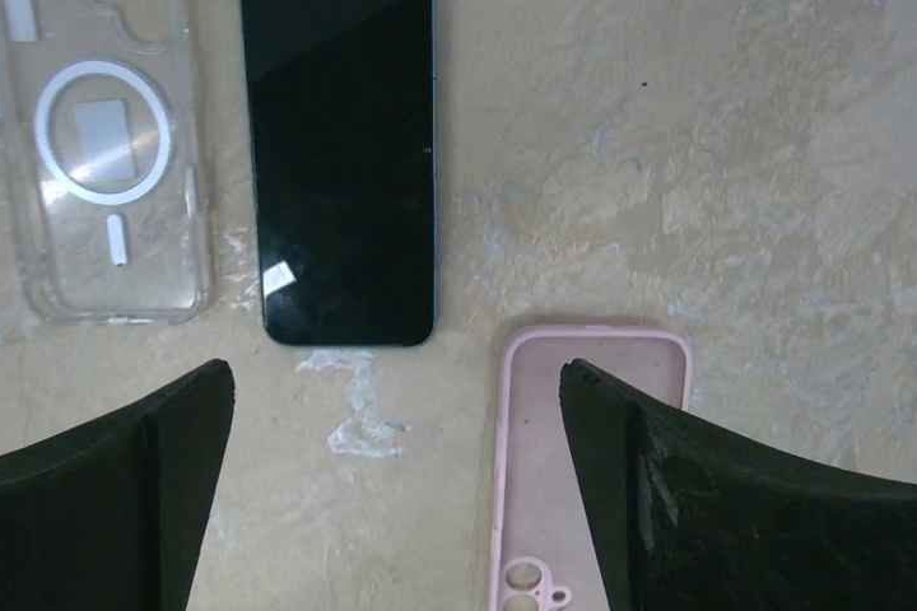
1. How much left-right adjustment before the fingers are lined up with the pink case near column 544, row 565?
right: 2.6 in
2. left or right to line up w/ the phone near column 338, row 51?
left
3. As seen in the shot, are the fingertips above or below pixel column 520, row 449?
above
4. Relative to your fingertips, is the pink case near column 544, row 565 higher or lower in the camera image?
lower
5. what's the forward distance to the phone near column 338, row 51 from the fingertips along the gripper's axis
4.8 in
